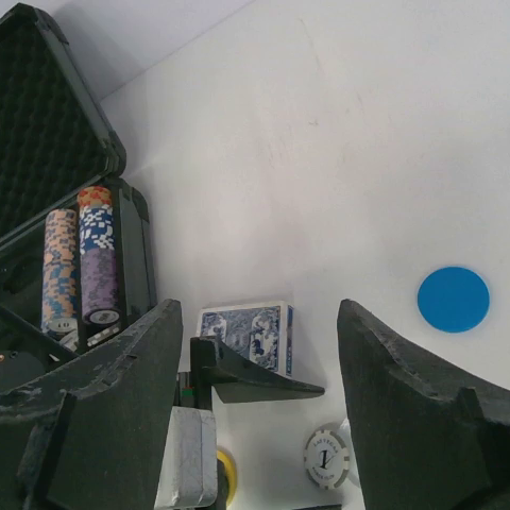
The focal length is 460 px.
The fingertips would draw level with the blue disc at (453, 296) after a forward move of 108 mm.
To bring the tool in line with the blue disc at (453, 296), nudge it right.
